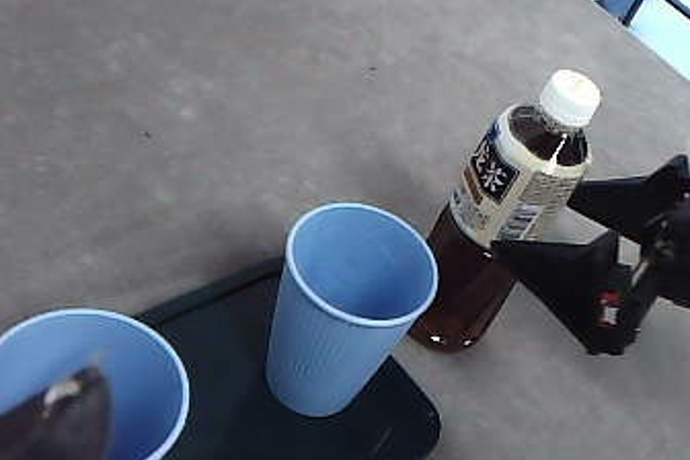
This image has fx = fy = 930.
(1) Taking horizontal pixel position as a number rising toward the right, does the bottle at (522, 173) score lower than the blue cup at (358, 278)?
Solution: no
(2) Using screen coordinates where y increases downward, is the dy needed to move a cursor from the blue cup to the cap at (569, 97) negative or positive?
Solution: negative
(3) With image rows numbered from the top starting at zero, is the row number of the cap at (569, 97) larger than that of the blue cup?
Solution: no
(4) If the bottle at (522, 173) were knocked directly away from the blue cup, would it slide toward the left or right edge of the picture?
Solution: right
